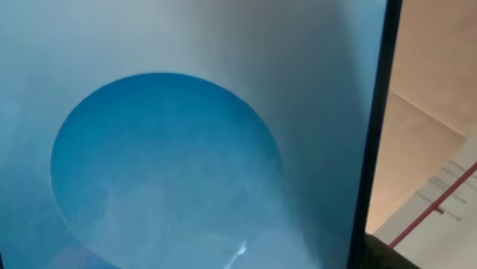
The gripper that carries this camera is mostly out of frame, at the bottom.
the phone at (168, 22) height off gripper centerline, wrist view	5.1cm up
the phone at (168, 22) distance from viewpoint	7.4cm
